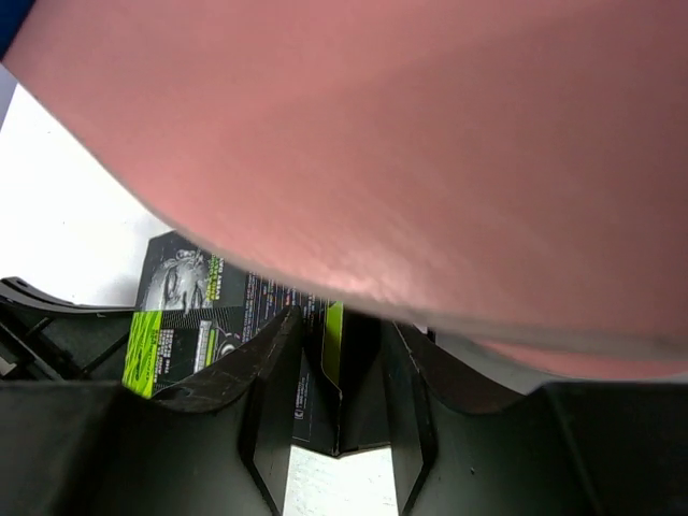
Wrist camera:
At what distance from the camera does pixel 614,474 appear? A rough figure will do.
Estimated at 3 centimetres.
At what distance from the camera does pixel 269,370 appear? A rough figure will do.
Estimated at 9 centimetres.
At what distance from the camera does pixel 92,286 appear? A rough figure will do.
Estimated at 38 centimetres.
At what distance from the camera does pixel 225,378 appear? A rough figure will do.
Estimated at 8 centimetres.
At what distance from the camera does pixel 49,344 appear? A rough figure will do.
Estimated at 25 centimetres.
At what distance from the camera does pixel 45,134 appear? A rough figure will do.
Estimated at 50 centimetres.
